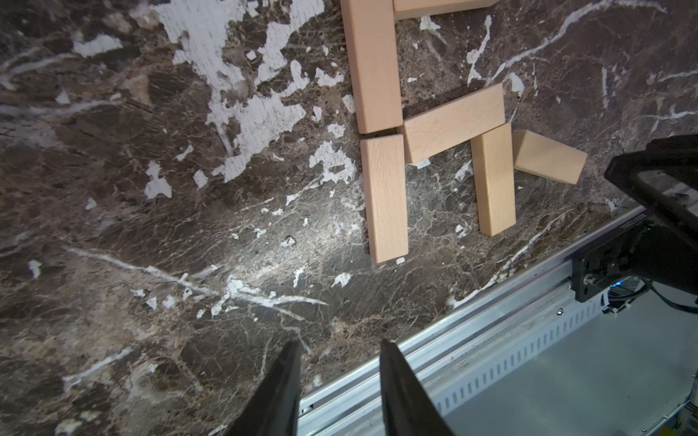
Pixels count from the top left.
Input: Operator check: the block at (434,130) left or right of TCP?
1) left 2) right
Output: 2
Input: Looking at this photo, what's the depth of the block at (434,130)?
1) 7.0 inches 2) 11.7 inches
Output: 1
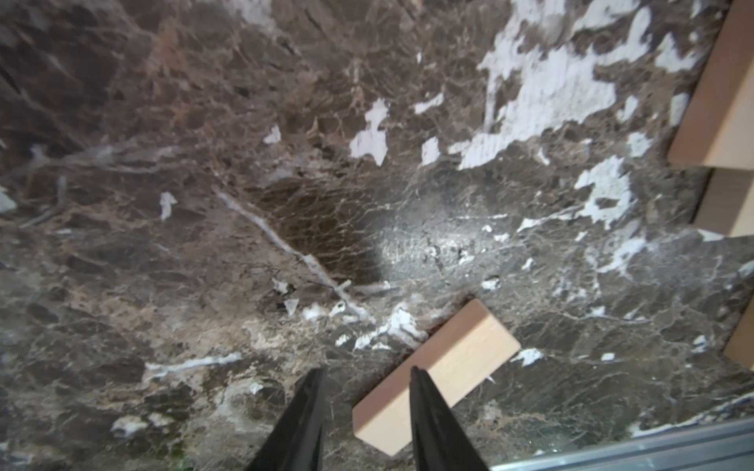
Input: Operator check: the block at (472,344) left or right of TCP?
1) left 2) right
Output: 2
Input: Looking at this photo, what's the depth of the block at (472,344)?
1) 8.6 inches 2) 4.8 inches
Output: 2
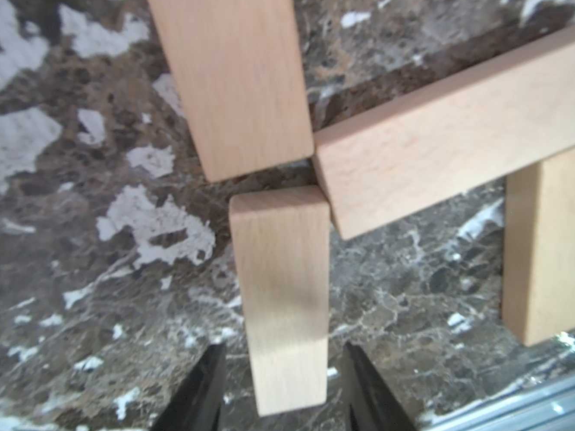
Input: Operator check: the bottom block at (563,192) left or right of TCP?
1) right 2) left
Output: 1
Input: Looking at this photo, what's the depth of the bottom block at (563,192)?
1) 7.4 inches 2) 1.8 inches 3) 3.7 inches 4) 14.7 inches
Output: 3
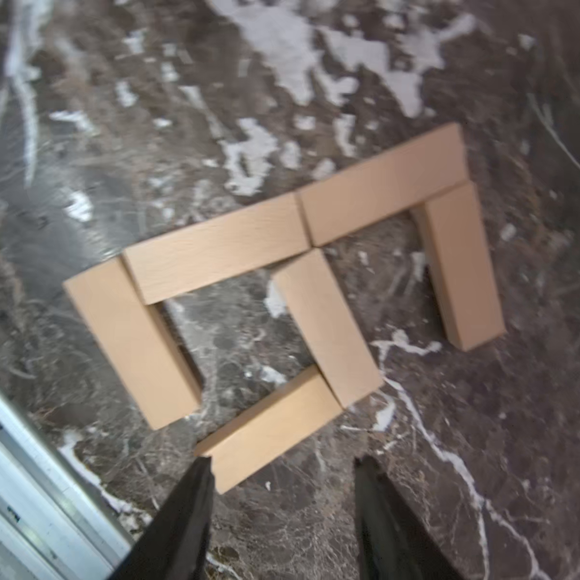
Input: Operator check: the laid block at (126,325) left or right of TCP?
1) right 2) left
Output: 2
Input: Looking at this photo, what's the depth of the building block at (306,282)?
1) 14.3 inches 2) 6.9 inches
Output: 2
